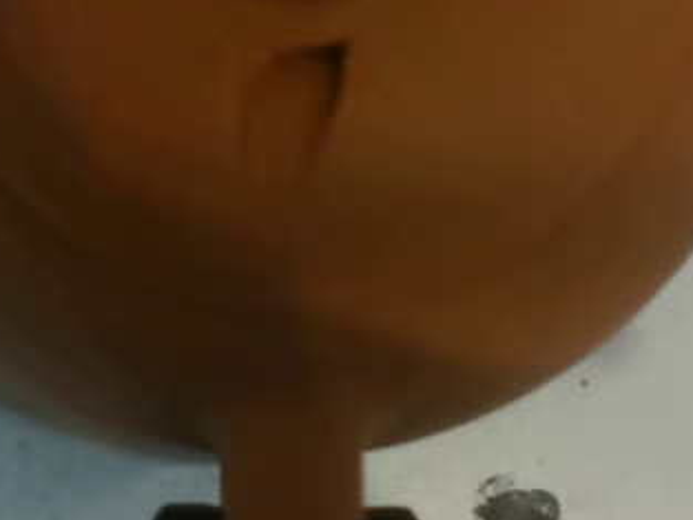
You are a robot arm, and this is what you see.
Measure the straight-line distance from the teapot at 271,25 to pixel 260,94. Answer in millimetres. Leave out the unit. 5
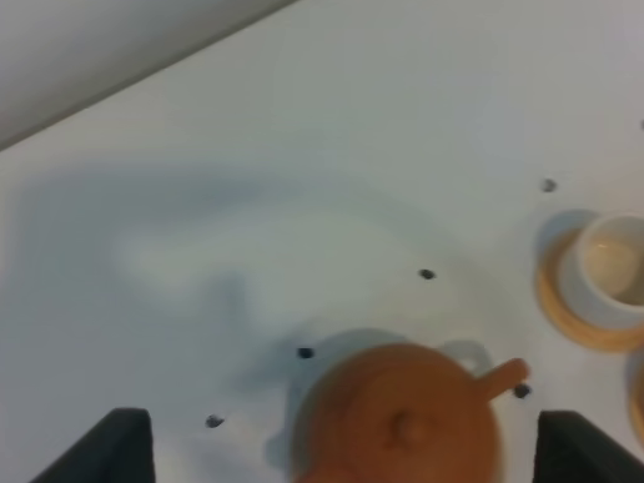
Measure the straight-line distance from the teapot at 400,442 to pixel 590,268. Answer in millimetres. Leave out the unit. 163
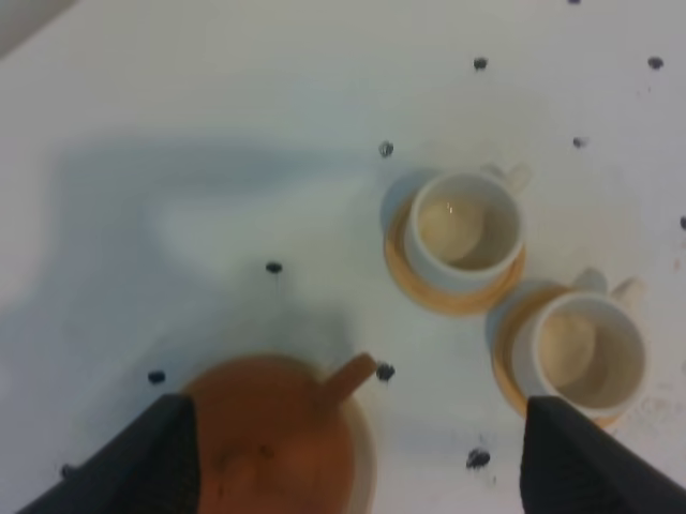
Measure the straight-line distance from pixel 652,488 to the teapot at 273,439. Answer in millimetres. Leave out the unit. 186
